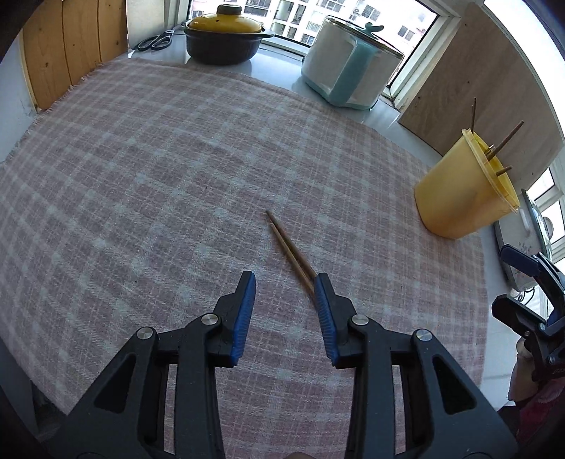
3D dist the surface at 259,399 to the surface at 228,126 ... 29.4cm
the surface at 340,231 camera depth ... 22.9cm
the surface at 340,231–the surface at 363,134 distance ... 20.5cm
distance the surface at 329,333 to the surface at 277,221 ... 14.4cm
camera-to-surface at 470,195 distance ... 19.4cm
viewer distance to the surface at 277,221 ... 21.1cm
